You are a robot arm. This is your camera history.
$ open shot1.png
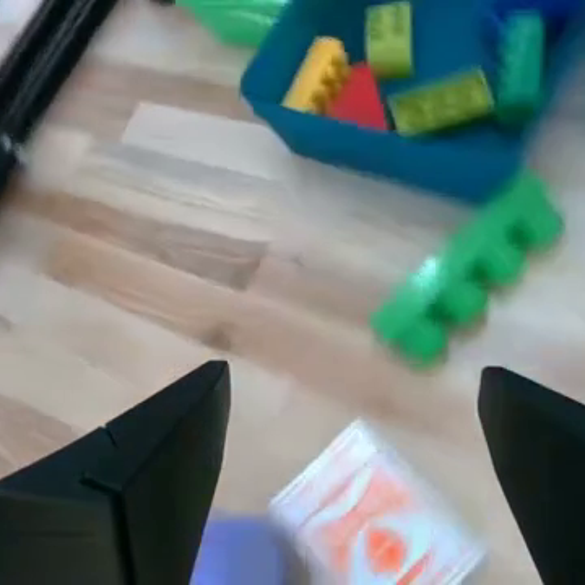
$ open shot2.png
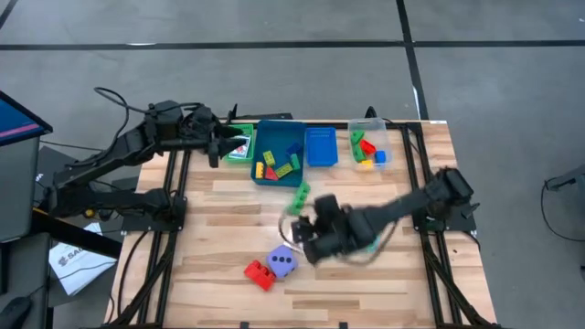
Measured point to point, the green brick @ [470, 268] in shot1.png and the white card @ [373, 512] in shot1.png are 6 in apart.
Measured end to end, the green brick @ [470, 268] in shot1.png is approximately 5 in.
